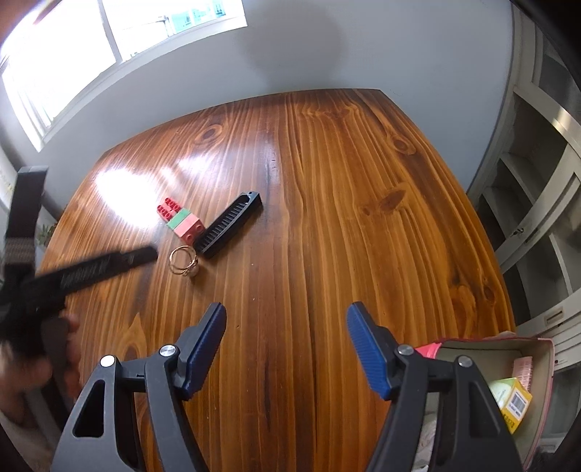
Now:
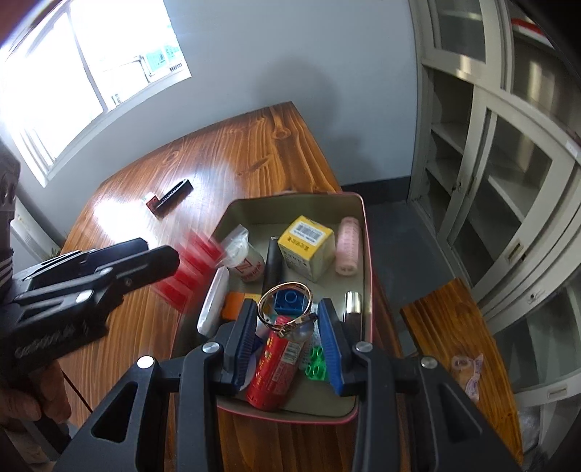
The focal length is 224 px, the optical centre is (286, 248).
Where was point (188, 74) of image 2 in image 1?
[242, 24]
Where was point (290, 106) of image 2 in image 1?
[385, 98]
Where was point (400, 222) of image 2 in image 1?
hidden
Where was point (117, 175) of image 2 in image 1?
[124, 146]
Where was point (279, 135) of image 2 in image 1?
[399, 146]
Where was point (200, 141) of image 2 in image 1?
[257, 117]
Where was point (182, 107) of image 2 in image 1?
[227, 64]
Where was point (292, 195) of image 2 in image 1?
[508, 337]
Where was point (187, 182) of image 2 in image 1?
[257, 198]
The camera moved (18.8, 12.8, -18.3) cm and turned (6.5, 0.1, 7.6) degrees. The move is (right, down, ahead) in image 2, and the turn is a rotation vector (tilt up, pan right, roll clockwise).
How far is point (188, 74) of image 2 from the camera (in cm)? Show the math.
Same point in image 1: (242, 24)
Lens distortion: too large to triangulate
Estimated depth ≈ 62.1 cm
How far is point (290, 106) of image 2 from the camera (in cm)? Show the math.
Same point in image 1: (385, 98)
Lens distortion: too large to triangulate
Estimated depth ≈ 66.2 cm
